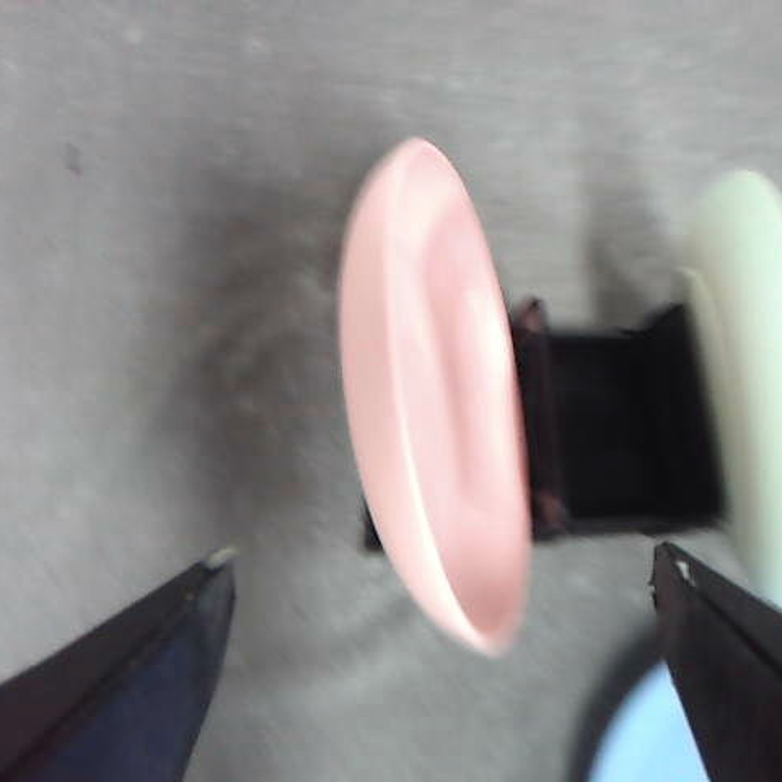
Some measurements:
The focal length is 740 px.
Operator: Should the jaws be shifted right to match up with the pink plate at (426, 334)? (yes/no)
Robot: No.
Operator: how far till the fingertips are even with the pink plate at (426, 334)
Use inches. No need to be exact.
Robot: 8 in in the pointing direction.
